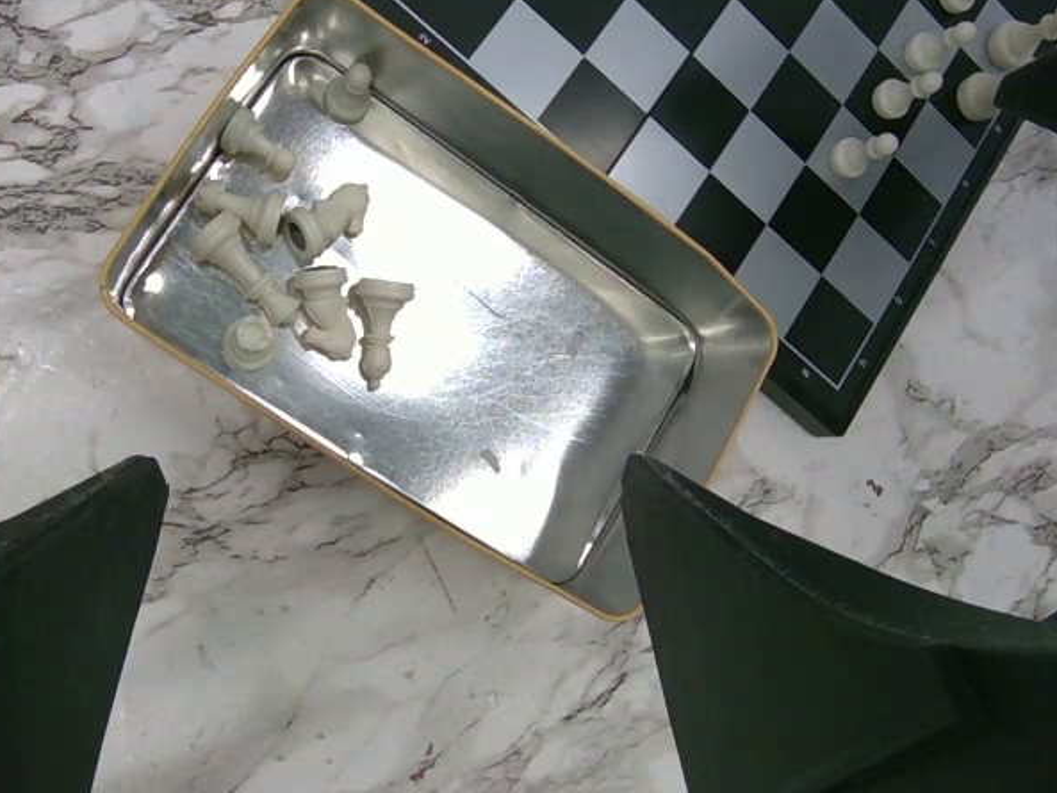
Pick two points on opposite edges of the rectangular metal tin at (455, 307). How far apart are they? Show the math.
Physical size ~ 12.6 cm
Opposite edges: (349, 466), (563, 146)
Size in the image = sqrt((563 - 349)**2 + (466 - 146)**2) = 385 px
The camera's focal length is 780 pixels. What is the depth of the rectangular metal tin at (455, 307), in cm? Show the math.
Distance = focal length * physical size / size in the image = 780 * 12.6 / 385 = 25.5 cm
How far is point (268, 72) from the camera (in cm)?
25.7
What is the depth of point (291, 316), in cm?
25.4
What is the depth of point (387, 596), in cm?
27.1
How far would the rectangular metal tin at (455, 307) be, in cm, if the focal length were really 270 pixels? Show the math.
Distance = focal length * physical size / size in the image = 270 * 12.6 / 385 = 8.8 cm
